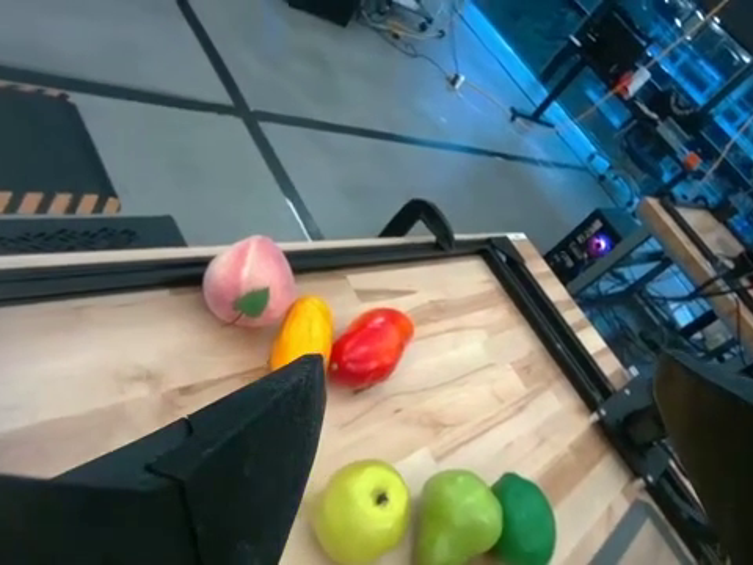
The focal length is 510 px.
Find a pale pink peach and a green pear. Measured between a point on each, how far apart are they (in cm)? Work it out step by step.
Pale pink peach: pixel (248, 267), depth ≈ 43.7 cm
Green pear: pixel (461, 509), depth ≈ 42.8 cm
Offset across the image ≈ 27.4 cm
Depth offset = 43.7 − 42.8 = 0.9 cm
Total distance = √(offset across the image² + depth offset²) = √(27.4² + 0.9²) = 27.4 cm
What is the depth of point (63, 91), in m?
1.668
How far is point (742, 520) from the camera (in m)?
0.080
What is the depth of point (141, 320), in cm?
42.0
